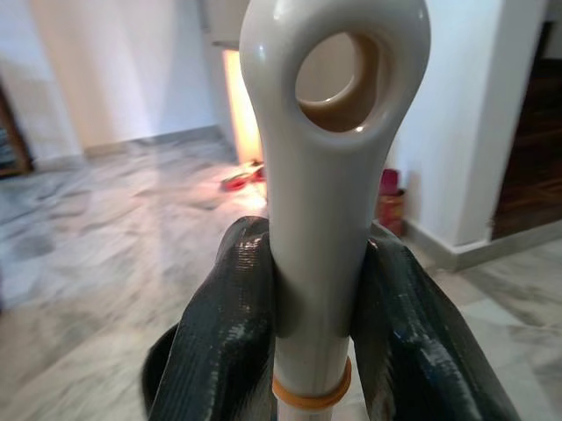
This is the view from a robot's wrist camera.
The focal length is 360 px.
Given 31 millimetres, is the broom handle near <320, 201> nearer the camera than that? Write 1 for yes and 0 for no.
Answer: 0
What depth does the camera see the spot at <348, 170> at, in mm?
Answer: Approx. 60 millimetres
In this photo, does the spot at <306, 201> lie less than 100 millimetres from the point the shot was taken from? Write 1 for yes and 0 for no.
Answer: 1
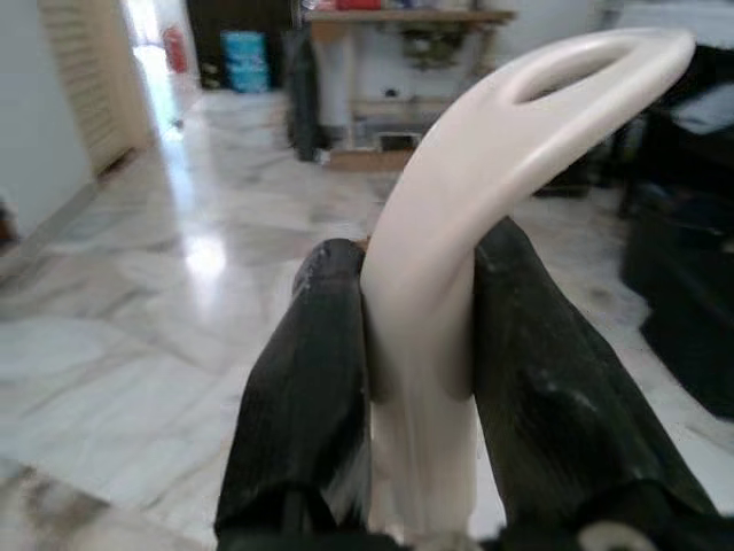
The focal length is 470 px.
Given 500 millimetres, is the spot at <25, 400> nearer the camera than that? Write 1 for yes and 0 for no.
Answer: 0
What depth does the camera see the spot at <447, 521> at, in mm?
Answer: Approx. 100 millimetres
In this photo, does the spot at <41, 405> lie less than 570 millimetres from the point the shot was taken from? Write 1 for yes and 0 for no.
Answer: 0
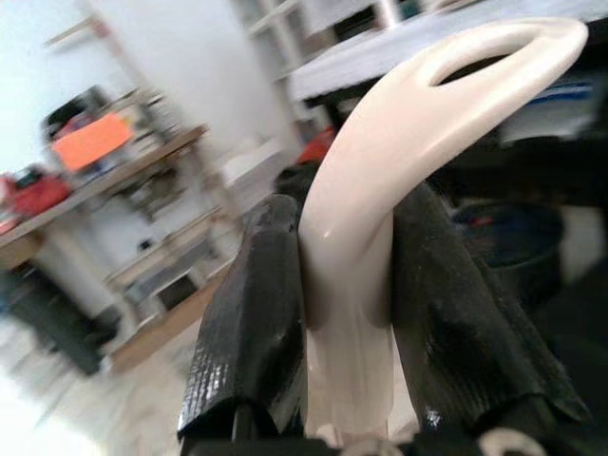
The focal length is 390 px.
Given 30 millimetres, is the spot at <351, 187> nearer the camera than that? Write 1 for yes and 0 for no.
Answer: 0
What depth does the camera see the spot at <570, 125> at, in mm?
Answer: Approx. 797 millimetres
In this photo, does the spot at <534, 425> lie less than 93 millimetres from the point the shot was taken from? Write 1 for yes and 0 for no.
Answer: 1
